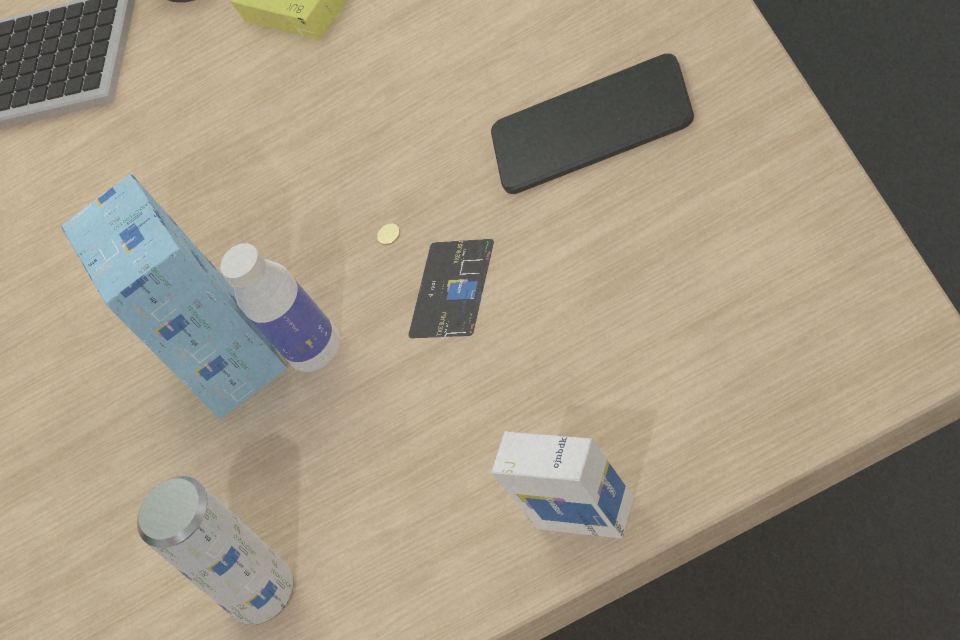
Compute the depth of pixel x=765, y=631 in camera coordinates.
Answer:
218 centimetres.
What's farther from the viewpoint: the coin near x=388, y=234 or the can near x=214, y=550?
Answer:
The coin.
What's the range from the camera to the box near x=171, y=296?
Answer:
141 centimetres.
Looking at this photo, what's the depth of the bottle near x=280, y=308?
Answer:
144 centimetres.
Is it the case that pixel x=3, y=118 lies farther from the camera than pixel x=369, y=436? True or false?
Answer:
True.
Distance of pixel x=250, y=502 from camera < 100 centimetres? True or false?
Answer:
False.
Calculate the distance from the coin near x=388, y=234 to the can near x=214, y=550.
Answer:
33 centimetres.
Camera-to-pixel x=215, y=209 range?
Answer:
164 centimetres.
